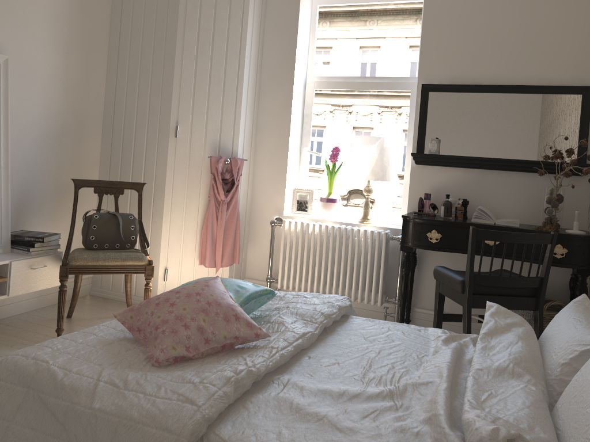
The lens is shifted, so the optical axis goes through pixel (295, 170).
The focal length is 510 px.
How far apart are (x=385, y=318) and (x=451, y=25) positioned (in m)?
2.10

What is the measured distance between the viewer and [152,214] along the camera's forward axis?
12.0 feet

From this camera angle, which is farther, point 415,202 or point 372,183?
point 372,183

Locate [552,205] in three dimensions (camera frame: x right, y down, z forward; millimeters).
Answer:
(1539, 211, 3040)

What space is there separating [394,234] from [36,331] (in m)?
2.38

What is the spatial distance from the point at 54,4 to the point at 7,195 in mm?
1295

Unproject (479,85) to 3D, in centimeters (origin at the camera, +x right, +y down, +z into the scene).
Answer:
(125, -57, 344)

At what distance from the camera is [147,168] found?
3.67 m

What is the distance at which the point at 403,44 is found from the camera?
395cm

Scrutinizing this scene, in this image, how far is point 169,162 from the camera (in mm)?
3617

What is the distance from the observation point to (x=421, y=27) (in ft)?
12.7

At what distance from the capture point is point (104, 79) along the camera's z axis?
12.5 ft

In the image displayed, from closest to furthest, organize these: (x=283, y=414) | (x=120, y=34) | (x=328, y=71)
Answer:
(x=283, y=414) → (x=120, y=34) → (x=328, y=71)

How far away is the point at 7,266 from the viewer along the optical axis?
111 inches

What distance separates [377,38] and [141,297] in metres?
2.66

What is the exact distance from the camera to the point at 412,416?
126 centimetres

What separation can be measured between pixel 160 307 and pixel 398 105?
281 cm

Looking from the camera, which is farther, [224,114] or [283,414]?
[224,114]

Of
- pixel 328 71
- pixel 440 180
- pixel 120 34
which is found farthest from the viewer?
pixel 328 71

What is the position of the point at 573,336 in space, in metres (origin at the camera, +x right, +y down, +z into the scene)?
(0.82, 0.49, 1.50)

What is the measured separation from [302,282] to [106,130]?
1.85m

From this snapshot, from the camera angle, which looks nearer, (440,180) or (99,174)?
(440,180)

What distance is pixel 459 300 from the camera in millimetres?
2583
